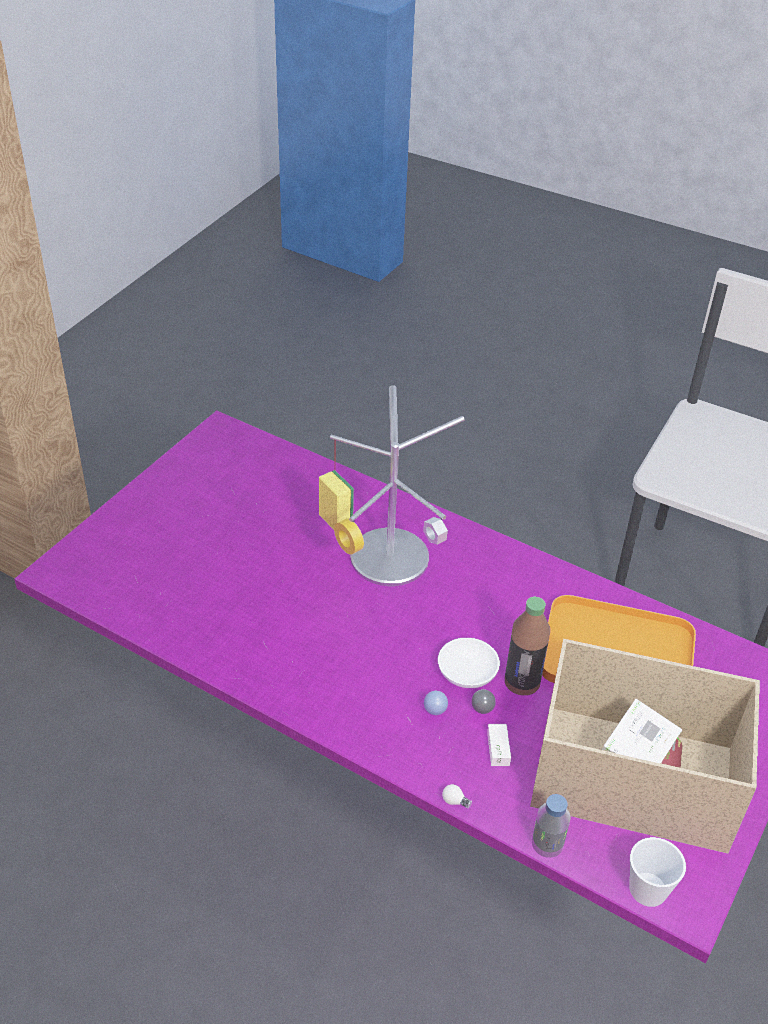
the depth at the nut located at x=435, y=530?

6.5 feet.

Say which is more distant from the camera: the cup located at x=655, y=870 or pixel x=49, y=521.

Pixel x=49, y=521.

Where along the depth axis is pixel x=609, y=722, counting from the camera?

6.3 feet.

